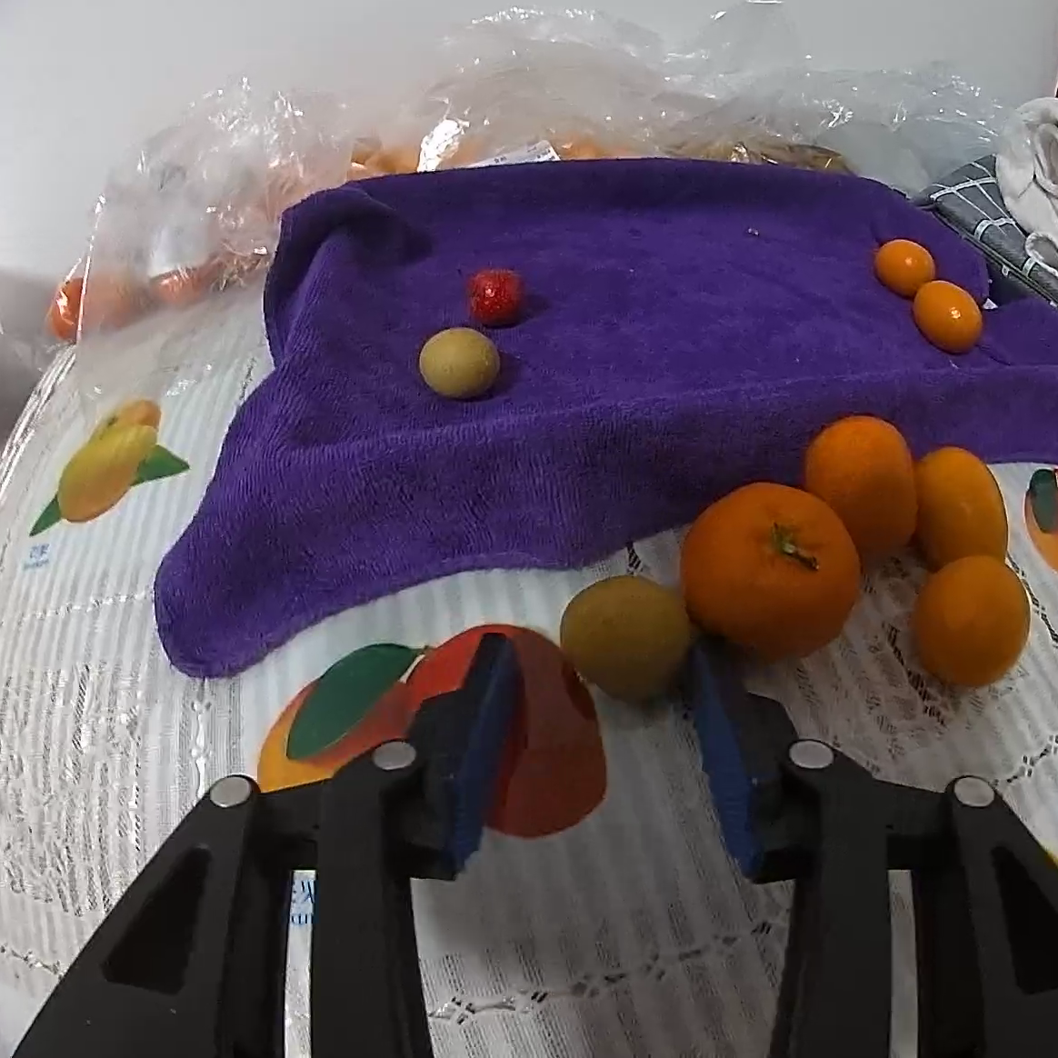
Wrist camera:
Checking the yellowish fruit at (627, 629) against the purple towel, the one with less depth is the yellowish fruit.
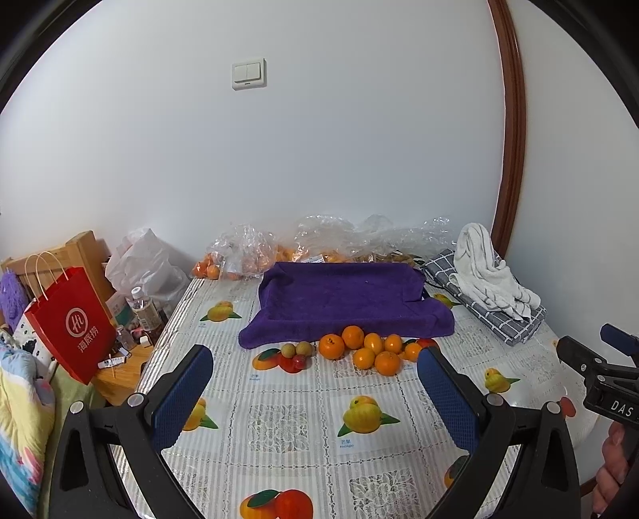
Checking the purple cloth at (307, 302) against the orange fruit at (331, 345), the one with less depth is the orange fruit.
